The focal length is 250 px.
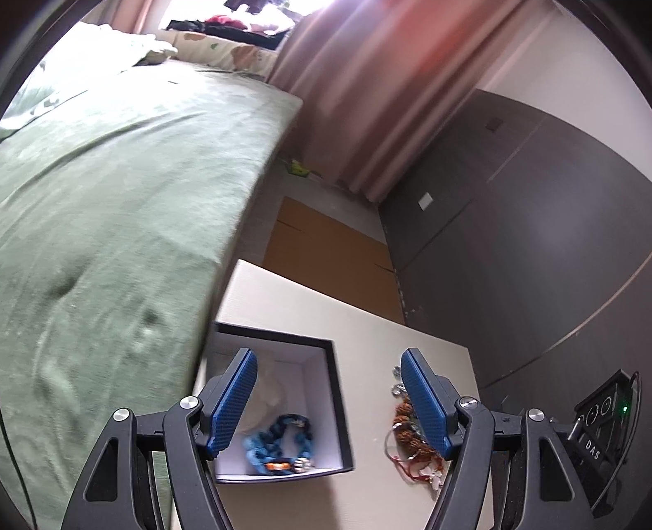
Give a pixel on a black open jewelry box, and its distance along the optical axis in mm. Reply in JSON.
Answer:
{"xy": [340, 402], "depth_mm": 184}

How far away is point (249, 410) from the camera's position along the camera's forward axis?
18.0 cm

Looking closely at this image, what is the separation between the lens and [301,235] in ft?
3.81

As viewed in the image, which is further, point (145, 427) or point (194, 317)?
point (194, 317)

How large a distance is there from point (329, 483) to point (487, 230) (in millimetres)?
1007

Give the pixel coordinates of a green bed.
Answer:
(99, 183)

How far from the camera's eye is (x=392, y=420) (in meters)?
0.25

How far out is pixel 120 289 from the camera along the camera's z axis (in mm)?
190

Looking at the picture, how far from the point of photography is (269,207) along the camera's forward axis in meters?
1.18

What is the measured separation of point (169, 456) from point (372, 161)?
1.64m

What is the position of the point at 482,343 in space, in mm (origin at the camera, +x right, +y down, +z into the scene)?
(531, 255, 712)

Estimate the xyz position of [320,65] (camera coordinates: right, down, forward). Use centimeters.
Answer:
(-3.1, -112.9, 110.8)

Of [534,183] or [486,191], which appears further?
[486,191]

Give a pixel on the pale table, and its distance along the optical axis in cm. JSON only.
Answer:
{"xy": [309, 312], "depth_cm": 30.4}

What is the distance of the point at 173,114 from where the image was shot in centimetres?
47.5

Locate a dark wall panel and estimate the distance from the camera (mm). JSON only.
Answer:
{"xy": [532, 245], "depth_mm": 654}

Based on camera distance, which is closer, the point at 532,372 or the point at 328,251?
the point at 532,372

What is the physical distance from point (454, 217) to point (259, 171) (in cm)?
93.6

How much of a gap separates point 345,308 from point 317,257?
2.553ft

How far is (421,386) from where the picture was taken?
85 millimetres

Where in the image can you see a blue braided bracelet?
(280,446)

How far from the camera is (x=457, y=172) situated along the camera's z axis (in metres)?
1.14
